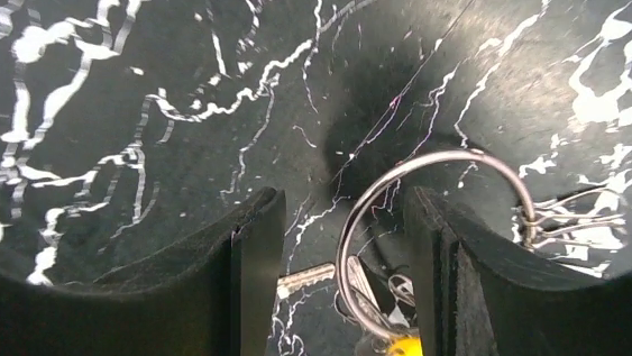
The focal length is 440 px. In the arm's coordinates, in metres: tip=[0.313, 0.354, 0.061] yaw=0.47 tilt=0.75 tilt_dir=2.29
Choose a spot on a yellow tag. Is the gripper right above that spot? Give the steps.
Yellow tag: pixel (412, 354)
Spot straight below the gripper: (354, 159)
Gap right in the picture: about 0.029 m
Gap up in the picture: about -0.071 m
Picture right, in the arm's axes = (cos(yaw), sin(yaw)) = (cos(0.47), sin(0.47)) = (0.892, 0.453)
Picture up, in the arm's axes = (-sin(yaw), cos(yaw)) = (-0.453, 0.892)
Move = gap right * picture right + gap up * picture up = 0.029 * (0.892, 0.453) + (-0.071) * (-0.453, 0.892) = (0.058, -0.050) m
New position = tip + move = (0.313, 0.354) + (0.058, -0.050) = (0.371, 0.304) m
Distance to move = sqrt(0.058^2 + (-0.050)^2) = 0.077 m
Lined up (within 0.02 m)? 0.077 >= 0.02, so no
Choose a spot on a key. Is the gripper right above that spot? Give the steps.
Key: pixel (292, 283)
Spot straight below the gripper: (354, 159)
Gap right in the picture: about -0.029 m
Gap up in the picture: about -0.061 m
Picture right, in the arm's axes = (cos(yaw), sin(yaw)) = (cos(0.47), sin(0.47)) = (0.892, 0.453)
Picture up, in the arm's axes = (-sin(yaw), cos(yaw)) = (-0.453, 0.892)
Move = gap right * picture right + gap up * picture up = -0.029 * (0.892, 0.453) + (-0.061) * (-0.453, 0.892) = (0.002, -0.068) m
New position = tip + move = (0.313, 0.354) + (0.002, -0.068) = (0.315, 0.286) m
Distance to move = sqrt(0.002^2 + (-0.068)^2) = 0.068 m
Lined up (within 0.02 m)? 0.068 >= 0.02, so no
